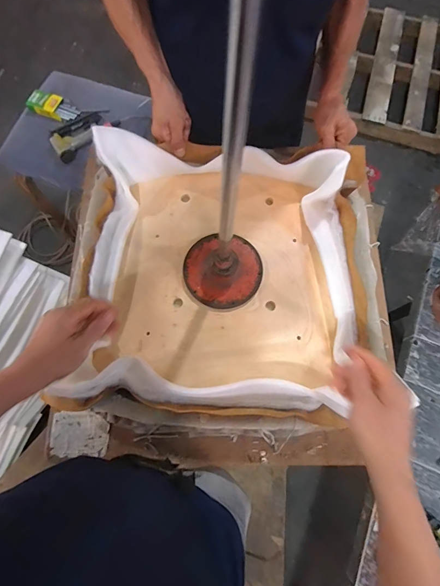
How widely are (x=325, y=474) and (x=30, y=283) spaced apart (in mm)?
1391

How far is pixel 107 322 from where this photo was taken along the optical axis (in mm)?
457

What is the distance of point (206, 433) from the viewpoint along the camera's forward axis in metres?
0.58

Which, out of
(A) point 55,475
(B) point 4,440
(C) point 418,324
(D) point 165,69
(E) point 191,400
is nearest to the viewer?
(A) point 55,475

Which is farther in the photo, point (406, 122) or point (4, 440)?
point (406, 122)

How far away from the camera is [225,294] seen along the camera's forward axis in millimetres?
607

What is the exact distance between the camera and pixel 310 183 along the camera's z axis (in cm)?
67.7

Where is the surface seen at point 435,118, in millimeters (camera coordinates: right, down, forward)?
(1323, -1074, 2031)

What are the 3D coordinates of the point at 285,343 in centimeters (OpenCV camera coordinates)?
(11.6, 8.8, 59.3)

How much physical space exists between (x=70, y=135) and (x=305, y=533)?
5.980ft

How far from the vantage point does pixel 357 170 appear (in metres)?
0.62

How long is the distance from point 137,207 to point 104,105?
30.78 inches

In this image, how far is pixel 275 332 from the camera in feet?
1.97

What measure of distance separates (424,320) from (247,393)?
0.70 m

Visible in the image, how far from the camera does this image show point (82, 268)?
1.974 ft

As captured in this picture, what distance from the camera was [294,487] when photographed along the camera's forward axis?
148.5cm

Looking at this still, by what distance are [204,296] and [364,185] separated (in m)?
0.44

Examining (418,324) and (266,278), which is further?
(418,324)

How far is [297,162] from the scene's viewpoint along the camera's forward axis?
641 millimetres

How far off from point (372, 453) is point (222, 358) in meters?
0.27

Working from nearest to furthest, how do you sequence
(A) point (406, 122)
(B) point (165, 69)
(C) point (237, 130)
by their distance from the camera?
(C) point (237, 130), (B) point (165, 69), (A) point (406, 122)

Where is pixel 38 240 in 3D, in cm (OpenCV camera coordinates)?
(-104.4, -30.1, 191.9)

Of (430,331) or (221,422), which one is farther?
(430,331)
